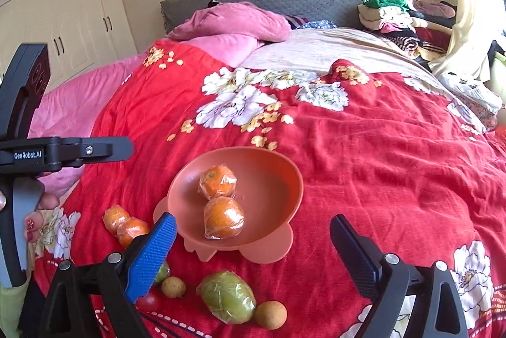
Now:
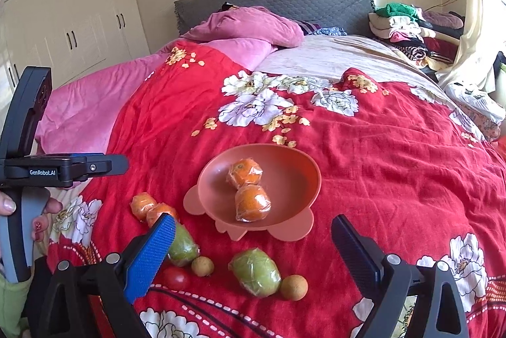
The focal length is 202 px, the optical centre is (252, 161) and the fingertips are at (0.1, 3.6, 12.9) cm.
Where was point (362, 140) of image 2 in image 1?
[353, 138]
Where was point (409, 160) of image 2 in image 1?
[407, 158]
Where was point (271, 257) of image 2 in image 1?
[245, 280]
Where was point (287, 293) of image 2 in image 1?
[262, 322]
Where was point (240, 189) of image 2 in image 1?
[210, 202]
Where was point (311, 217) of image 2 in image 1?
[290, 234]
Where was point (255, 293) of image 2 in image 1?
[226, 321]
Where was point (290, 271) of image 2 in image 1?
[267, 296]
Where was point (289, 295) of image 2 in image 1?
[265, 325]
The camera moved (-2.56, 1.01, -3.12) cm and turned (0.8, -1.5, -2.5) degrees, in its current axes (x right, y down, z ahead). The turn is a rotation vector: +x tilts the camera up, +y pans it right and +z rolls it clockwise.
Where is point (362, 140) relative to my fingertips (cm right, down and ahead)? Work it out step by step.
Same point in image 1: (353, 138)
Lens distortion: too large to triangulate
Depth by eye ≈ 28.2 cm
Right of the camera ≈ 17.3 cm
Down from the camera ≈ -3.2 cm
From the fingertips = (right, down, depth) - fingertips = (17.3, -3.2, 28.2) - (0.1, 3.6, 12.9) = (17.2, -6.8, 15.3) cm
Is that point where the fingertips would close? no
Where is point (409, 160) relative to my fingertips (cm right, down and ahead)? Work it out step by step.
Same point in image 1: (407, 158)
Lens distortion: too large to triangulate
Depth by eye ≈ 23.0 cm
Right of the camera ≈ 23.0 cm
Down from the camera ≈ -0.1 cm
From the fingertips = (right, down, depth) - fingertips = (23.0, -0.1, 23.0) - (0.1, 3.6, 12.9) = (22.9, -3.7, 10.1) cm
Is that point where the fingertips would close? no
